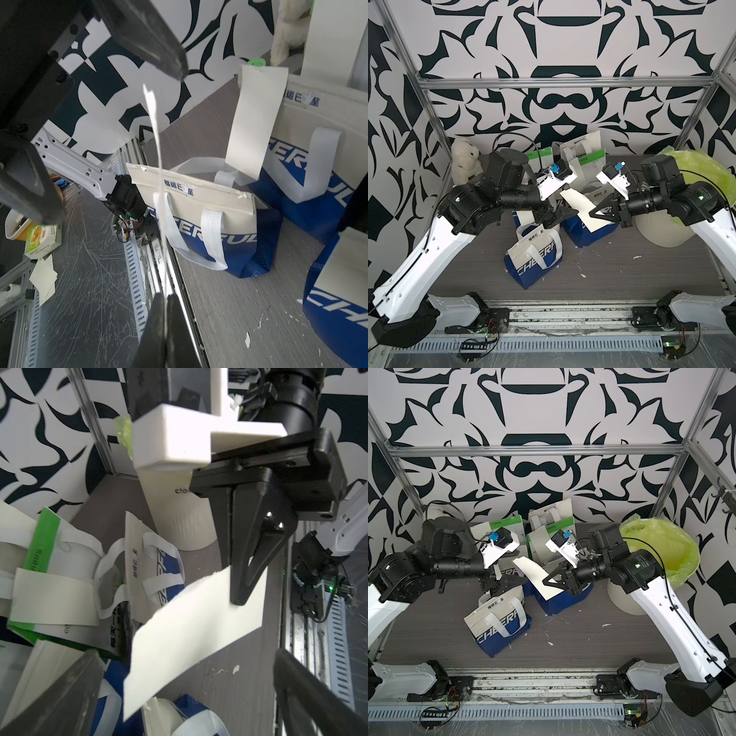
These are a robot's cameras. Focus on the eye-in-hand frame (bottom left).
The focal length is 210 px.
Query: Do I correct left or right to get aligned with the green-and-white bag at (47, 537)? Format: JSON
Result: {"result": "left"}
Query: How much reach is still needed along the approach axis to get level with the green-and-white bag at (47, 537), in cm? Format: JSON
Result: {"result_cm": 24.3}
